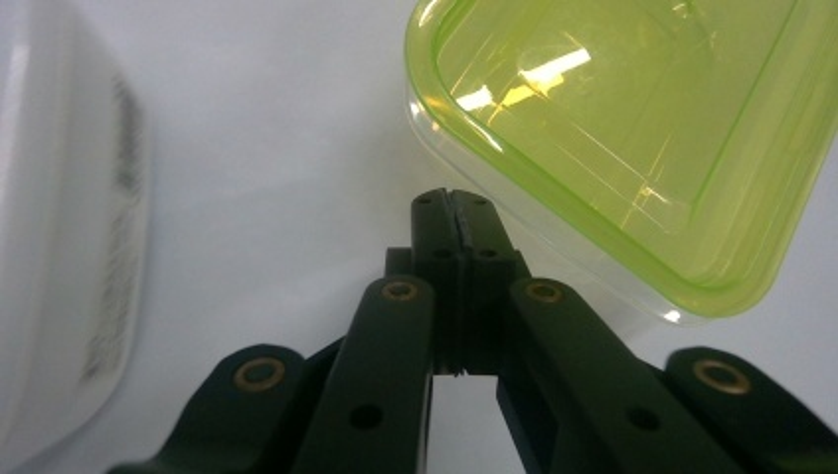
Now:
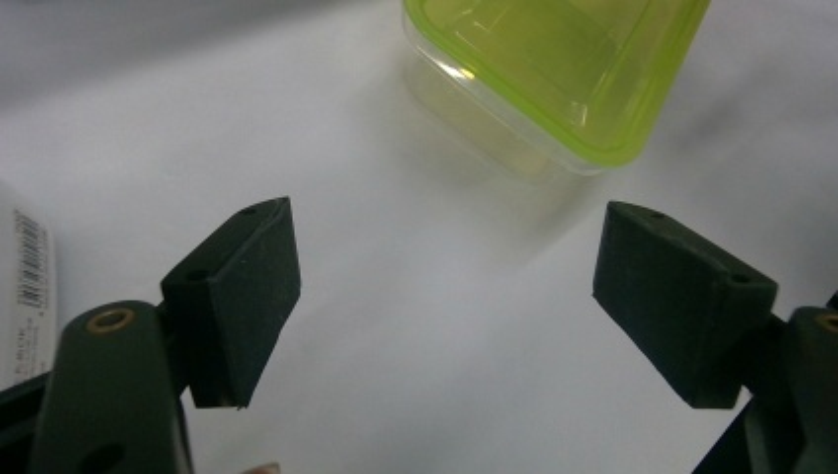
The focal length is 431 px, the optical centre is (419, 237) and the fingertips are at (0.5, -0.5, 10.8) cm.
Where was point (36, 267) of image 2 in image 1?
[133, 150]
